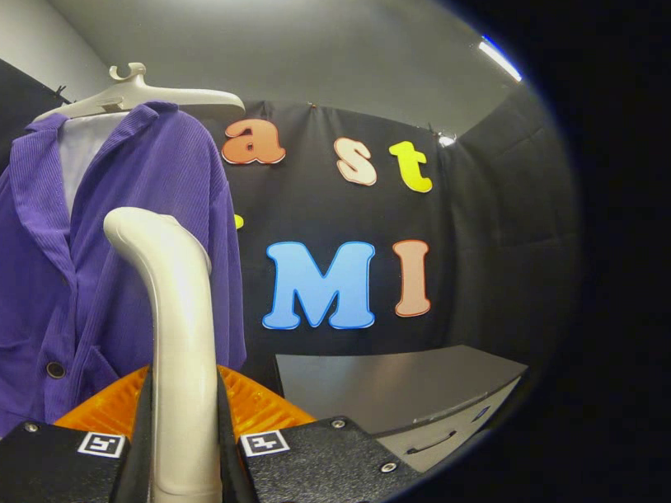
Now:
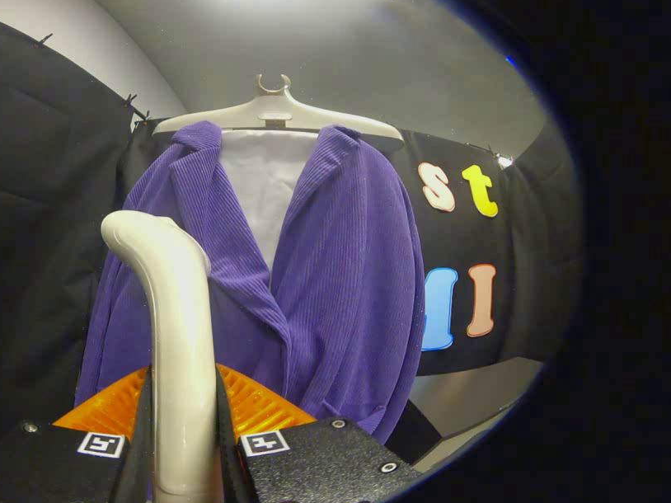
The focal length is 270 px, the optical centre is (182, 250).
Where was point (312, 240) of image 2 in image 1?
[97, 202]
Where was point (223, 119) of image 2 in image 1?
[74, 110]
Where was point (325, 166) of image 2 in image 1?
[116, 138]
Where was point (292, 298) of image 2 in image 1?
[75, 249]
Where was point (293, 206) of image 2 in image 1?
[85, 175]
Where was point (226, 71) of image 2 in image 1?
[167, 57]
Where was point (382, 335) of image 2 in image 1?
hidden
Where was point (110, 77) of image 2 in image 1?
[43, 72]
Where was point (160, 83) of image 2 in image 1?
[102, 70]
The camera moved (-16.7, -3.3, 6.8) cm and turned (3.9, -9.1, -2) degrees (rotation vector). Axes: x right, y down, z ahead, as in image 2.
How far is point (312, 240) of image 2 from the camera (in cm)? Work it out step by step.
Match in image 1: (97, 202)
Lens distortion: too large to triangulate
Depth by eye ≈ 23.3 cm
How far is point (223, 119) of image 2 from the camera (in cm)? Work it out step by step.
Match in image 1: (74, 110)
Lens distortion: too large to triangulate
Depth by eye ≈ 34.8 cm
